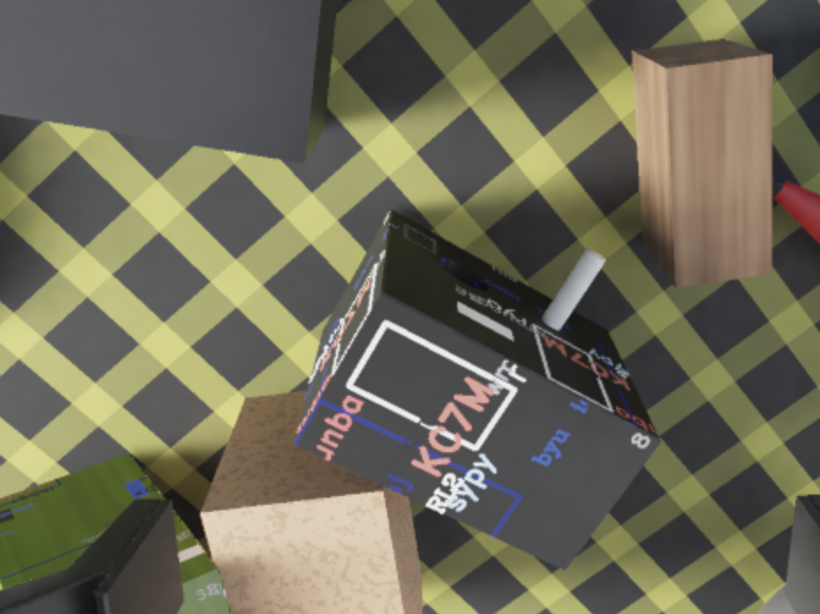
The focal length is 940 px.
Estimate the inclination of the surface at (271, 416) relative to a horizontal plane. 90°
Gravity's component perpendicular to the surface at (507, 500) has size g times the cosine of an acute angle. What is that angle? 0°
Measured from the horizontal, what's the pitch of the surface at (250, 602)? 0°
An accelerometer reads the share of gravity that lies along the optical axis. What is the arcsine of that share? 70°
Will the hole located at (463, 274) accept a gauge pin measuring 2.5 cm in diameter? no
